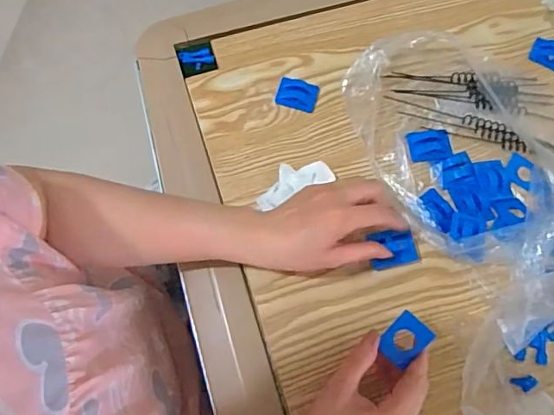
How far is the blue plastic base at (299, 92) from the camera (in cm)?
56.5
